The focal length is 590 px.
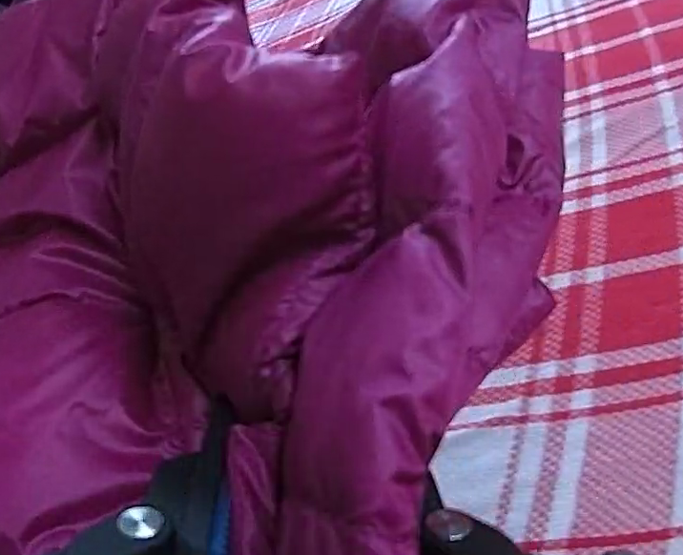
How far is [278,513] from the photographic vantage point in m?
0.083

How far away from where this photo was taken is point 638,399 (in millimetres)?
173

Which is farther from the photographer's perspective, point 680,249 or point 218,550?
point 680,249

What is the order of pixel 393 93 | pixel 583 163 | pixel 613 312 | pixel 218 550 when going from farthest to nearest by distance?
pixel 583 163 > pixel 613 312 > pixel 393 93 > pixel 218 550

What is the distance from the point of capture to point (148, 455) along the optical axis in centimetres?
11.1

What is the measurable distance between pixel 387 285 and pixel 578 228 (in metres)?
0.179

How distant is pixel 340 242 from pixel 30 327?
0.081 metres

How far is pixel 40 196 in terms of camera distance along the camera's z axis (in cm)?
13.7

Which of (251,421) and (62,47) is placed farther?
(62,47)

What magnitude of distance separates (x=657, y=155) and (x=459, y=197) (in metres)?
0.200

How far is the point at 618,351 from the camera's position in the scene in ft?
0.616

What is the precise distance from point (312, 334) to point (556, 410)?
12.9 cm

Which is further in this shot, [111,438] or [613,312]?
[613,312]

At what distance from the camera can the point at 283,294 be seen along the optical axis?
97mm

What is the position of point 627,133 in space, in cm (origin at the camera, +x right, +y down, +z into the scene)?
(13.9, -6.8, 25.2)

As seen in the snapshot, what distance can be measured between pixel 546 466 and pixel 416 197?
0.126 meters

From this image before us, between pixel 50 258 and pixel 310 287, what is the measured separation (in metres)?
0.078

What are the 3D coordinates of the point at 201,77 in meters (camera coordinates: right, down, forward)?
(-0.024, -0.035, 0.096)

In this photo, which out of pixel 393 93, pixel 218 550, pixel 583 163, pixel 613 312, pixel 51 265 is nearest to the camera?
pixel 218 550

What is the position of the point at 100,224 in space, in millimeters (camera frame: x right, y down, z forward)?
(-59, -13, 135)

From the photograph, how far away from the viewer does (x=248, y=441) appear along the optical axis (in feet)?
0.312

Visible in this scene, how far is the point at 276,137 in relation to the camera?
0.092 m

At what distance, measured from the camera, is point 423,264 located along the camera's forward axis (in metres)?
0.082
